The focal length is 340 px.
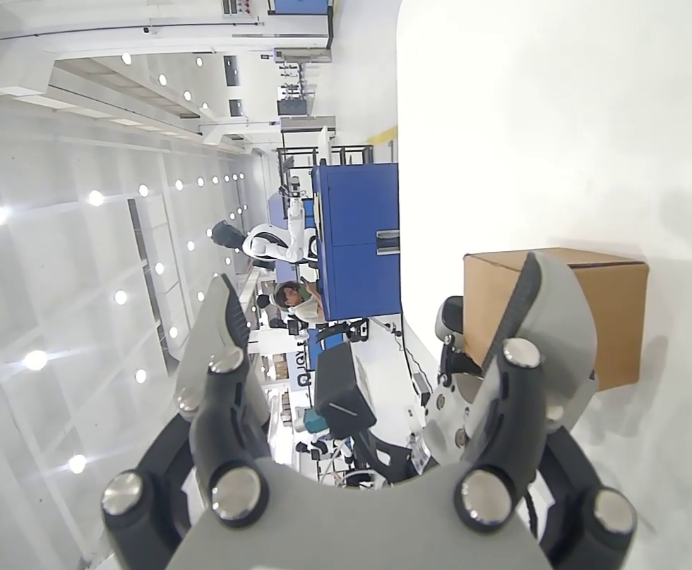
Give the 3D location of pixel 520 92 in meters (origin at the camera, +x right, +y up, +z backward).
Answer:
(0.157, 0.172, -0.286)

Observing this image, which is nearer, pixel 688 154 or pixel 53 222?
pixel 688 154

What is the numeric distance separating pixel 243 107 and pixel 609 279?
6283 mm

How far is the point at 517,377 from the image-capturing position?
0.073 meters

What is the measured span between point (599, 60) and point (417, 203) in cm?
36.3

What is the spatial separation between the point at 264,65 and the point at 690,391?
6.305 m

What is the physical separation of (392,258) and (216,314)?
1236 millimetres

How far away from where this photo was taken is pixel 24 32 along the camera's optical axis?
280.4 centimetres

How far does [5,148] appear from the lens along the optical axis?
3.119 meters

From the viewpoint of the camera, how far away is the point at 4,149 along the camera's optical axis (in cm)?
310.7

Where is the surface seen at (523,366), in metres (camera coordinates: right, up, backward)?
(0.039, -0.018, -0.074)

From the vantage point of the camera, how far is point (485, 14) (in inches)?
12.52

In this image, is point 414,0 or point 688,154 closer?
point 688,154

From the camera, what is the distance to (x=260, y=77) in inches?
205.67

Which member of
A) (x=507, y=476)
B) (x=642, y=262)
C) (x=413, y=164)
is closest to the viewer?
(x=507, y=476)

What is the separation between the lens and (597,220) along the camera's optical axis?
0.753 feet

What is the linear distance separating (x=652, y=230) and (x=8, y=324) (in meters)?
4.506

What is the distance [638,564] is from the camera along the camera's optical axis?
221 mm

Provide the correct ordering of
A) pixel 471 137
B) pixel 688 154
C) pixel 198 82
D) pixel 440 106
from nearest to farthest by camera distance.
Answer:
pixel 688 154
pixel 471 137
pixel 440 106
pixel 198 82

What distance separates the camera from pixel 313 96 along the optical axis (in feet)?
17.248

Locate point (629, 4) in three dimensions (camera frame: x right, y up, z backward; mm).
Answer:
(171, 169, -179)

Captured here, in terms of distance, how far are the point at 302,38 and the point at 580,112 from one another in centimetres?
453.2
